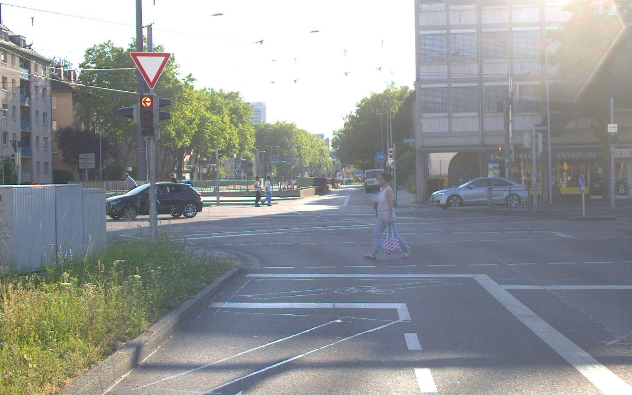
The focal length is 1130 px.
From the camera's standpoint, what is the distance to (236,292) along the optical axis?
48.9ft

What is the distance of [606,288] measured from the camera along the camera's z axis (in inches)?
613

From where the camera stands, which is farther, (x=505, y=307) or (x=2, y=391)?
(x=505, y=307)

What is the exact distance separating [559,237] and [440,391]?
19.9 m

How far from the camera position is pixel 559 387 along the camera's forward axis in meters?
8.37

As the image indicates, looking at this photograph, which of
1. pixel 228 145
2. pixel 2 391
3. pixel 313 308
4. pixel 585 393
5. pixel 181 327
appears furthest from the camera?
pixel 228 145

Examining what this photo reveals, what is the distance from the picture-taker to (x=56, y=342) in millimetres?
8995

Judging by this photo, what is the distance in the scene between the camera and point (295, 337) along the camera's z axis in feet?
35.7

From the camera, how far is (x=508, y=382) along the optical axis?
27.9 feet

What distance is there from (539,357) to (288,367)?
217 cm

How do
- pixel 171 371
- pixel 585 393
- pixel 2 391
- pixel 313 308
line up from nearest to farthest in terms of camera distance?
pixel 2 391
pixel 585 393
pixel 171 371
pixel 313 308

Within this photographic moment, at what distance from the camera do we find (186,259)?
15.5 m

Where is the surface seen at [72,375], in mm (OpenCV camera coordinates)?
(-1651, 1240, 7727)

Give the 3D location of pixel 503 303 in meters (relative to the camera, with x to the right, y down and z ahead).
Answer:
(2.30, 1.32, 13.63)

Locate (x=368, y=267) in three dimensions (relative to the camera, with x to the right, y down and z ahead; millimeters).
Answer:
(920, 1240, 19116)

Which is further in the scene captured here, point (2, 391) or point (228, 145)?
point (228, 145)

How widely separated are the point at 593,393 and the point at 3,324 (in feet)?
14.8

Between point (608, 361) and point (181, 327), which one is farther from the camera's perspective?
point (181, 327)

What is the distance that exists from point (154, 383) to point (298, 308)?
489cm

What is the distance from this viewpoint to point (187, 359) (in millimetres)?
9550

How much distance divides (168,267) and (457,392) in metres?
7.31

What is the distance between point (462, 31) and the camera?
6524 cm

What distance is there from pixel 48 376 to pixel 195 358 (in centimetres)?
187
